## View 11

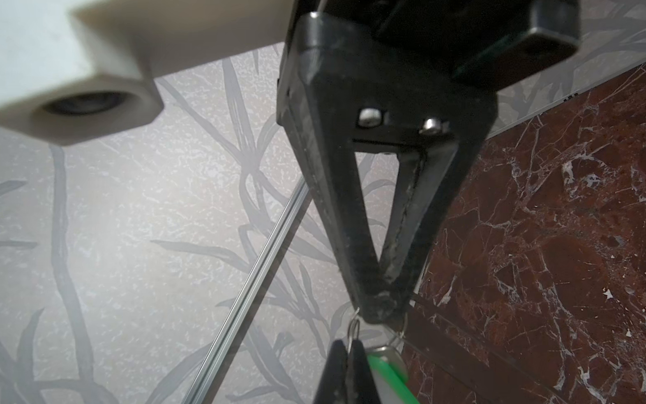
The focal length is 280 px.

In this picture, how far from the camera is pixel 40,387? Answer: 49.0 cm
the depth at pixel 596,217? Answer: 39.9 cm
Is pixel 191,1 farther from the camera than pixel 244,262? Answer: No
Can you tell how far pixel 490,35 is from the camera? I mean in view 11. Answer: 6.9 cm
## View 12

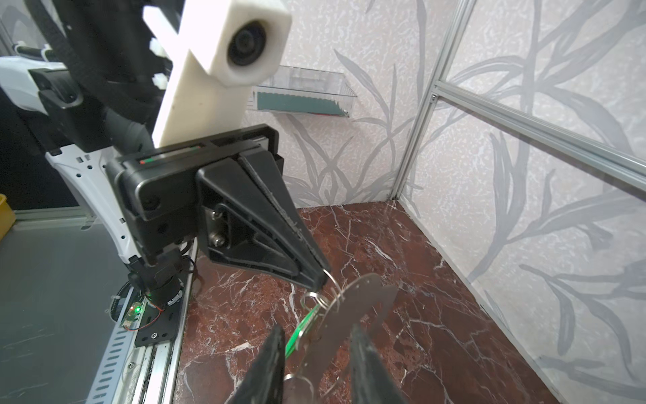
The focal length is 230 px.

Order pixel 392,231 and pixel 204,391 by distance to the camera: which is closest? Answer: Pixel 204,391
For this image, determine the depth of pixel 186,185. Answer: 11.5 cm
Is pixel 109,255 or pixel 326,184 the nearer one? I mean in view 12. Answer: Pixel 109,255
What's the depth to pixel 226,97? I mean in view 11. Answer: 68.3 cm
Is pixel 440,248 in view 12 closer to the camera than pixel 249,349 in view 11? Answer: No
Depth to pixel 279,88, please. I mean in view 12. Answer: 59.9 cm
